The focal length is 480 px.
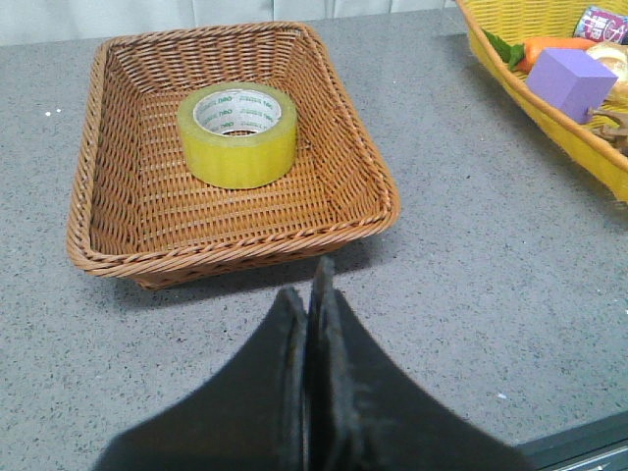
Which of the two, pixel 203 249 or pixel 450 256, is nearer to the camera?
pixel 203 249

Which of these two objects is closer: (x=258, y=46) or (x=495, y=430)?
(x=495, y=430)

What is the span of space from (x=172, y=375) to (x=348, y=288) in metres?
0.147

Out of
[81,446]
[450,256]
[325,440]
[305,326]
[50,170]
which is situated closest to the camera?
[325,440]

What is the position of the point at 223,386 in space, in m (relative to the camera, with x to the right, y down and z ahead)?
(-0.013, 0.025, 0.071)

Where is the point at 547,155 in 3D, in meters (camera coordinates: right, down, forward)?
(0.248, -0.062, 0.519)

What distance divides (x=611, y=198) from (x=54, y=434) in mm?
509

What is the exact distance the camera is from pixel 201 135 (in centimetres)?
42.1

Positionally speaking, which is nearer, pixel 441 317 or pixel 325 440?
pixel 325 440

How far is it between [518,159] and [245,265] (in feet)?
1.047

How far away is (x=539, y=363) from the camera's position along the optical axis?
1.151ft

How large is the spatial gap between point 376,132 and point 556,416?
32.8 centimetres

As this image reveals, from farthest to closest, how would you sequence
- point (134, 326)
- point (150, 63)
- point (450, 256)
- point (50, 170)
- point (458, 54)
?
point (458, 54) > point (150, 63) > point (50, 170) > point (450, 256) > point (134, 326)

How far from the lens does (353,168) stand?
1.408 ft

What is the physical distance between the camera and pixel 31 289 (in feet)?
1.261

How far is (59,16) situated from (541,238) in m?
0.654

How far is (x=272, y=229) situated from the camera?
1.371ft

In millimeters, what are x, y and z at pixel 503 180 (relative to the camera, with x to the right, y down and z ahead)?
(192, -34, 491)

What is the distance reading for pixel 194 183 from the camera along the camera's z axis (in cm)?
45.8

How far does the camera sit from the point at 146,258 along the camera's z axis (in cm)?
32.3

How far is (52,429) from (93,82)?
0.318m

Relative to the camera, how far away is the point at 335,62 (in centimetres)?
65.3

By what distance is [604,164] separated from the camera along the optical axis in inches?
16.94
